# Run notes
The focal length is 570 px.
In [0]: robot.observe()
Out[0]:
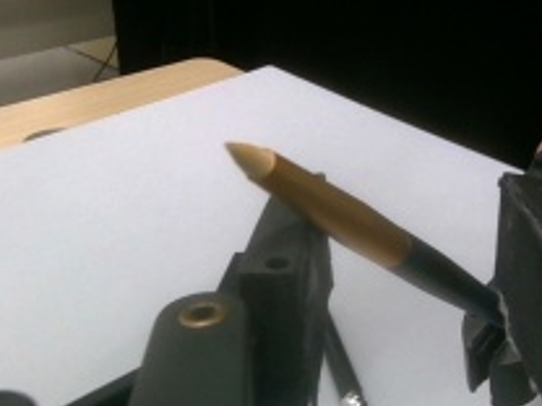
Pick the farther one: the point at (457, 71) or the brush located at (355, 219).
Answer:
The point at (457, 71)
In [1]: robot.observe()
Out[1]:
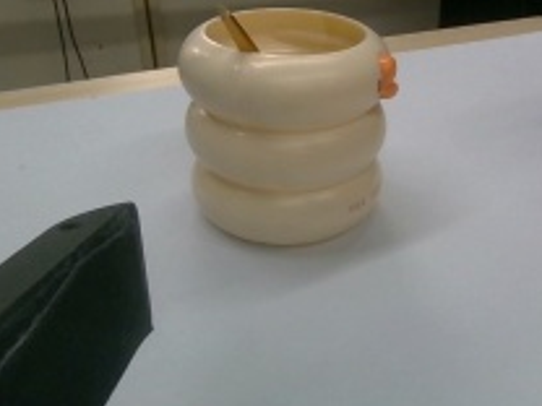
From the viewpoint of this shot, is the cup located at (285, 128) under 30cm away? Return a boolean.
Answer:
True
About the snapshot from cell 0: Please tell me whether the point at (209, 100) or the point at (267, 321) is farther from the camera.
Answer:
The point at (209, 100)
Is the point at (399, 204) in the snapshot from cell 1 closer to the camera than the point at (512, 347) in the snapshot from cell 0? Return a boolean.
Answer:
False
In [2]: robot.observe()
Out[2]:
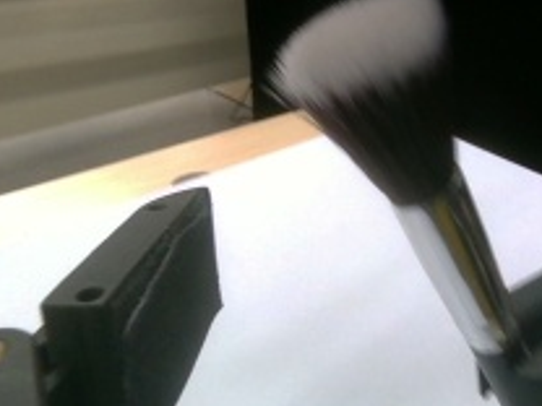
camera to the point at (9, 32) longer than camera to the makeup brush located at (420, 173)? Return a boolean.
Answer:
True
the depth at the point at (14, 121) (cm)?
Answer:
149.9cm
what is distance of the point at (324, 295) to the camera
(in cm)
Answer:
36.8cm
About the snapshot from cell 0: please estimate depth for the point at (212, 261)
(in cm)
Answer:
35.9cm
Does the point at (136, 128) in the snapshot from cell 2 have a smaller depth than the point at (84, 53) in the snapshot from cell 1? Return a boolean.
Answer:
False
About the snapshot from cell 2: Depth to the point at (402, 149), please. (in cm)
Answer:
8.0cm
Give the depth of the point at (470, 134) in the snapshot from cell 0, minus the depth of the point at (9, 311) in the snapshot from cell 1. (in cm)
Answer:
100.5cm
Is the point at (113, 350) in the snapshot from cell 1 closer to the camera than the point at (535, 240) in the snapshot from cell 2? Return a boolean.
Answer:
True
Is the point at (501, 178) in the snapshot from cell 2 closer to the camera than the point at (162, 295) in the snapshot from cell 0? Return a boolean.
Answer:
False
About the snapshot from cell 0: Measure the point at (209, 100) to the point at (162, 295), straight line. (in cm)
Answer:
26.8cm
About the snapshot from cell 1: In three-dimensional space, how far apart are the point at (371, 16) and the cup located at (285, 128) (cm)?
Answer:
166.1cm
